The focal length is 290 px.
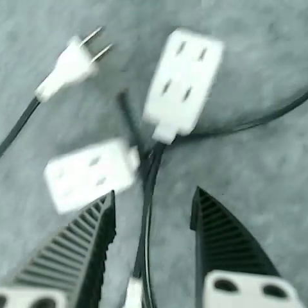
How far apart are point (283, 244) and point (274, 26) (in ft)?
0.405

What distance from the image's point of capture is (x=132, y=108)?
0.597 feet

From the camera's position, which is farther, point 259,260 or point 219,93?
point 219,93

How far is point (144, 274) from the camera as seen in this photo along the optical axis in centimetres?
18.5

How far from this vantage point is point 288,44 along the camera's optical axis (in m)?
0.163

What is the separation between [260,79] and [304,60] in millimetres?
24

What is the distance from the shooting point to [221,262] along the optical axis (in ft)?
0.283

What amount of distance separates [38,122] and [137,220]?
9.4 cm

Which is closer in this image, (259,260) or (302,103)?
(259,260)

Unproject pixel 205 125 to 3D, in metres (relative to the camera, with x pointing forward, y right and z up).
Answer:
(0.173, 0.031, 0.017)

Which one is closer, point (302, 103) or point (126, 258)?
point (302, 103)

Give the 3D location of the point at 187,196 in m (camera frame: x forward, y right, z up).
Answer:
(0.177, 0.020, -0.026)

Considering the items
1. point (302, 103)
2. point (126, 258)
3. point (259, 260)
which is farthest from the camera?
point (126, 258)

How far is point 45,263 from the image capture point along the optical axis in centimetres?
8.3

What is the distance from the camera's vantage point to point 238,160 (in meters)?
0.170

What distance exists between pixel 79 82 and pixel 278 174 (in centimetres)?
13.4

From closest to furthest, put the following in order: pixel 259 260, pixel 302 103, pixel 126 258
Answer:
pixel 259 260, pixel 302 103, pixel 126 258

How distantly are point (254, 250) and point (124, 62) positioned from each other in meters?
0.136

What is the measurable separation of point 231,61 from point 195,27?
30 mm

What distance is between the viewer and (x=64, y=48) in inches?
7.46

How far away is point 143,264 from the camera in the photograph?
0.184 m

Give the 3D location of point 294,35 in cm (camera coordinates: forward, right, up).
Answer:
(16.2, 7.8, 6.6)

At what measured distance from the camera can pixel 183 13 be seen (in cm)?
17.3
